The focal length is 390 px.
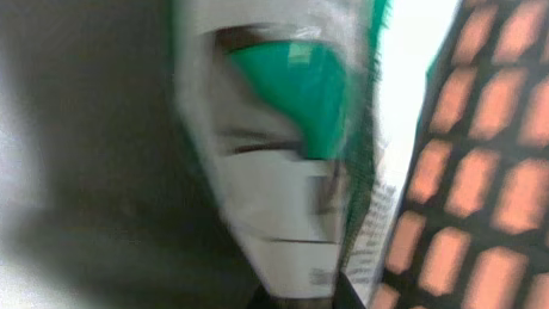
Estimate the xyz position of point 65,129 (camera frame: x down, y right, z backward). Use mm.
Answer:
(-8, -68, -133)

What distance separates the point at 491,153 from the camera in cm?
14.2

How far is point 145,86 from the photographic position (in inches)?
5.53

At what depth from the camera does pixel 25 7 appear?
0.116m

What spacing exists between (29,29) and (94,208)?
0.060 meters

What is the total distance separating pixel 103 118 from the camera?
13.8 cm

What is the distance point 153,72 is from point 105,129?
0.026 metres

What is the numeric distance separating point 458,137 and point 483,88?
0.022 metres

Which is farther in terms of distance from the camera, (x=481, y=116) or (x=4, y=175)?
(x=481, y=116)

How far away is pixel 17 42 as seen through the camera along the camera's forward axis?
0.116 meters

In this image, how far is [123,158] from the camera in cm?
14.3

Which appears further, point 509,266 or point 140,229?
point 140,229

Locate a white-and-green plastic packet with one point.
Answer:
[283, 119]

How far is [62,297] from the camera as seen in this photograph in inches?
5.27

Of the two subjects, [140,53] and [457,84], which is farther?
[457,84]

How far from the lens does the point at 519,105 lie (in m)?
0.137

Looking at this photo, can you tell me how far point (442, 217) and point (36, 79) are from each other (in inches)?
5.86

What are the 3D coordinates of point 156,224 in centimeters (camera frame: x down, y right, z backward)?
(2.7, -4.4, -15.1)
